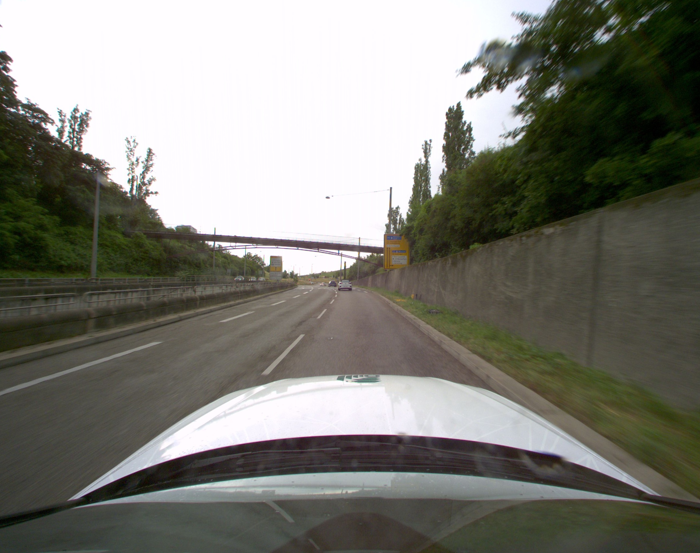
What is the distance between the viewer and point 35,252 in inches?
913

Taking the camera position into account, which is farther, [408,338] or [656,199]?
[408,338]

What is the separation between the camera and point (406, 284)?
60.8 feet

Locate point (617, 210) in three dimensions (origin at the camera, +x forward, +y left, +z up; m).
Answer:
(3.59, -3.74, 0.91)

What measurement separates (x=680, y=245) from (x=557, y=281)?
1773mm

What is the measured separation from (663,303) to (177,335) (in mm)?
9442

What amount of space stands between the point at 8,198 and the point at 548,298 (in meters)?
39.6

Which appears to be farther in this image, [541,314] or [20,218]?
[20,218]

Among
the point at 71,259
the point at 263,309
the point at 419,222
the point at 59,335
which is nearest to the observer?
the point at 59,335

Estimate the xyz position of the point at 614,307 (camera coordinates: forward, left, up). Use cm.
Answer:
(345, -355, -41)

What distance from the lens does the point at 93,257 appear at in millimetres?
29235

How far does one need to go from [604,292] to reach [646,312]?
0.59 m

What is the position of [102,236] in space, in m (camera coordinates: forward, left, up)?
(32.61, 30.22, 4.78)

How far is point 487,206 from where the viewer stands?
10432 mm

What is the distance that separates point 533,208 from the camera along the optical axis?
7.29 meters

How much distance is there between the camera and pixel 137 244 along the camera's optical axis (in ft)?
117

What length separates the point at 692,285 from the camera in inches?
105

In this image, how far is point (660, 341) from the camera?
289 centimetres

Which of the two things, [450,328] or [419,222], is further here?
[419,222]

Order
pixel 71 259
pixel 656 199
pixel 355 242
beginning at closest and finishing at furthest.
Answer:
pixel 656 199 → pixel 71 259 → pixel 355 242

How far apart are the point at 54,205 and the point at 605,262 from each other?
161ft

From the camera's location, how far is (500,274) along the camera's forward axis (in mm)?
6391

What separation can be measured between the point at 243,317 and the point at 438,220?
1011 centimetres
